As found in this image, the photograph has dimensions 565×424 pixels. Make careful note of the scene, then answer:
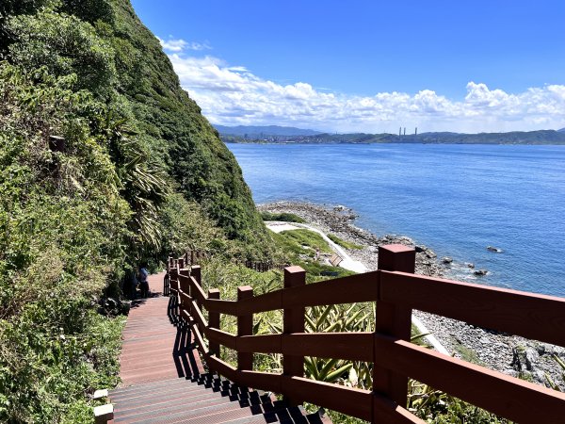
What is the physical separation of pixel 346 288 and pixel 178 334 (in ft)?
20.1

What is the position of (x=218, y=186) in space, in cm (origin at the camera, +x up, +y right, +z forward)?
(187, -458, 2975)

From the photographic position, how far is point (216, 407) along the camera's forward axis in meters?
3.57

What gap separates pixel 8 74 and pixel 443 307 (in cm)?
936

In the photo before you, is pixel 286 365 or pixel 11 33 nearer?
pixel 286 365

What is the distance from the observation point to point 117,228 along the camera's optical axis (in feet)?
29.1

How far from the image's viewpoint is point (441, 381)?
1.76m

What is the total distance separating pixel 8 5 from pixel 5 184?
875 cm

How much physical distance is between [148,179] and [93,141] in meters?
3.59

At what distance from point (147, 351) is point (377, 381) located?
598 centimetres

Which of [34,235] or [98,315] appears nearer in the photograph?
[34,235]

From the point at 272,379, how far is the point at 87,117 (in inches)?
338

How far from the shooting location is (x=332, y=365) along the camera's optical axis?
3.80 metres

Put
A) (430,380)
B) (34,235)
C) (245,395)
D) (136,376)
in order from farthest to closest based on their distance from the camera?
(136,376) → (34,235) → (245,395) → (430,380)

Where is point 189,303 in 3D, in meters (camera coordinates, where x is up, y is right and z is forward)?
(-1.50, -1.52, 6.77)

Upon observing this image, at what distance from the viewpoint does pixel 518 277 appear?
37.2 m

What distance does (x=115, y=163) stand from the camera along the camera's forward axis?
428 inches

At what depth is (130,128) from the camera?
12.4 m

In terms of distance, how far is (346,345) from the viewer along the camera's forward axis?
8.04ft

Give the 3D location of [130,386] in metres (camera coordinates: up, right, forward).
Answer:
(-2.34, -2.04, 5.53)

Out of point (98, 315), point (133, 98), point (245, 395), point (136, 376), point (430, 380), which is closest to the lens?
point (430, 380)

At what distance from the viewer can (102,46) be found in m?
12.1

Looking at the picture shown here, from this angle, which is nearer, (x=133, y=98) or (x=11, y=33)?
(x=11, y=33)
